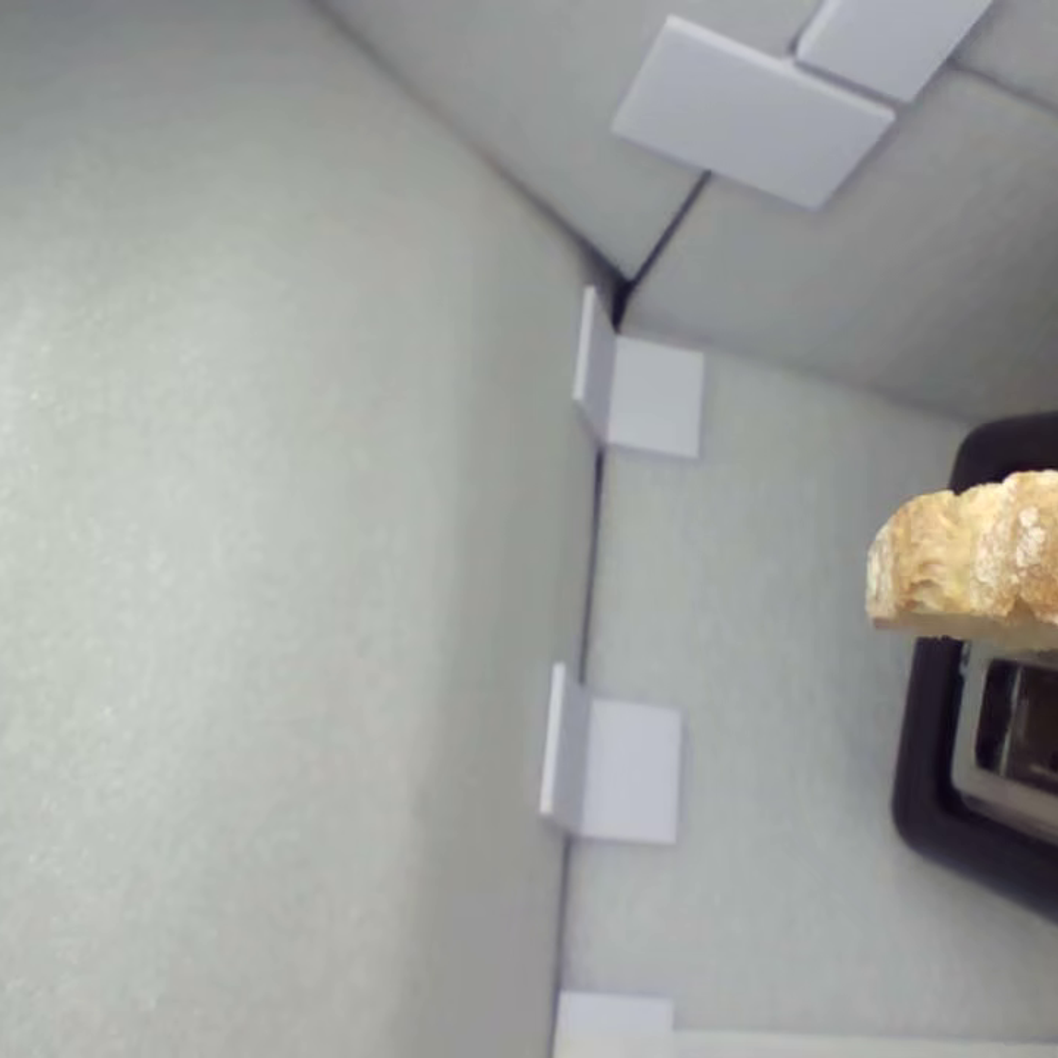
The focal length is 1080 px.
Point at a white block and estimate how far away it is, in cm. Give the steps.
Location: (750, 119)
Opposite edges: (638, 74), (861, 158)
Span in pixels = √((861 − 638)² + (158 − 74)²) = 238 px
Actual span ≈ 12.1 cm
Depth = focal length × actual span / span in pixels = 1080 × 12.1 / 238 = 54.9 cm
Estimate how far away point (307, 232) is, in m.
0.460
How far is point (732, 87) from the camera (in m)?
0.526
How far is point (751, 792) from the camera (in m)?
0.642
